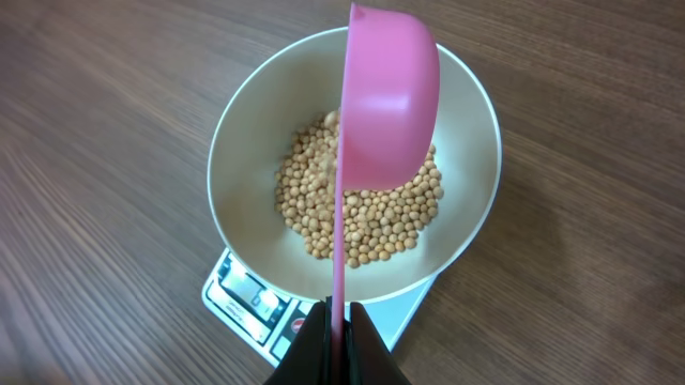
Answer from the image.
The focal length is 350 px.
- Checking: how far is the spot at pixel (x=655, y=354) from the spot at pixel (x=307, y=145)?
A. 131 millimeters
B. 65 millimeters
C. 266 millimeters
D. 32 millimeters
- C
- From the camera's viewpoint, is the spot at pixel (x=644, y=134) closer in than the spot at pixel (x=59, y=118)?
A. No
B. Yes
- B
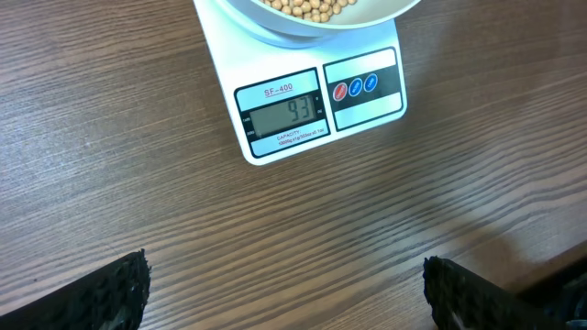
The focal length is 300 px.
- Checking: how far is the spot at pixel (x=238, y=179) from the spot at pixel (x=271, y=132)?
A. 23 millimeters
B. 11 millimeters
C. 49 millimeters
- C
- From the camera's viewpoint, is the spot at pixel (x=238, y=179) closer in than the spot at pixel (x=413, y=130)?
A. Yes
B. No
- A
